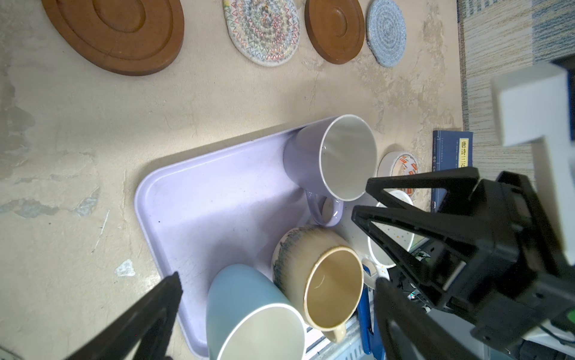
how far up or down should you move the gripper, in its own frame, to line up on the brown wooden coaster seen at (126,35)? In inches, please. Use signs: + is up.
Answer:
4.4
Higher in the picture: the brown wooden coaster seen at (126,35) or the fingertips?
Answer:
the brown wooden coaster seen at (126,35)
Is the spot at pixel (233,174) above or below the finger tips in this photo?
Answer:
above
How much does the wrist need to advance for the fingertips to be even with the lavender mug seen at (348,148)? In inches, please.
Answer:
7.3
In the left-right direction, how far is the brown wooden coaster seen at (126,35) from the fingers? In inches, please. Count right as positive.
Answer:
-5.5
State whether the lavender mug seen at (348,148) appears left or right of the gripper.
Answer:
right
